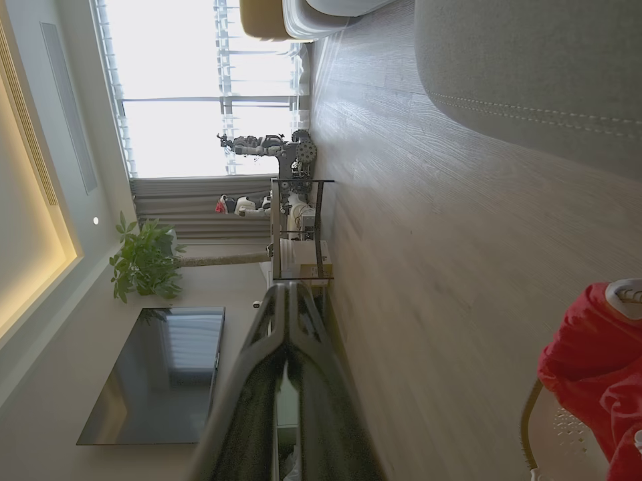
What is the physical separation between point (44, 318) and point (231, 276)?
1732 millimetres

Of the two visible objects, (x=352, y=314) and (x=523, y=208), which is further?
(x=352, y=314)

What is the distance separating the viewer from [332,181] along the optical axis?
2.49 m

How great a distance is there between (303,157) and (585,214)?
9.724 feet

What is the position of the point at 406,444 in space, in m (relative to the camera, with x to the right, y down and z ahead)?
(0.329, 0.798, 1.335)

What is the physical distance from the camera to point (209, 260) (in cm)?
330.3

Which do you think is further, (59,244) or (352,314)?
(59,244)

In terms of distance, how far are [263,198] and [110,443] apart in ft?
8.64

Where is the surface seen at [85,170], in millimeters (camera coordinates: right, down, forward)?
(-2732, -814, 3584)

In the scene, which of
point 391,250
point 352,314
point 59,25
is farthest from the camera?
point 59,25

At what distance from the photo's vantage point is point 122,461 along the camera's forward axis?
202.1 cm

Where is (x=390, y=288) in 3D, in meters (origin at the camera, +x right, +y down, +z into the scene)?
(0.290, 0.206, 1.464)

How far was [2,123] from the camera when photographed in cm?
252.1

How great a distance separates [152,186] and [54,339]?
2033 millimetres

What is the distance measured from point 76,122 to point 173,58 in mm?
1301

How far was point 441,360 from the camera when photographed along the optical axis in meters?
1.04

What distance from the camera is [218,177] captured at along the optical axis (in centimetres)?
393.9

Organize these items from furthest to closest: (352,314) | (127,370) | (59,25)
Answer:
(59,25), (127,370), (352,314)

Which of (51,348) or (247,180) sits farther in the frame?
(247,180)

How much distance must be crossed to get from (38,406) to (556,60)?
3358 millimetres

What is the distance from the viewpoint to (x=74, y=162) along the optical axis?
133.49 inches

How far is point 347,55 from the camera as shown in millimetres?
2017

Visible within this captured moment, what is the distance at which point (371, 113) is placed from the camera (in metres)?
1.64
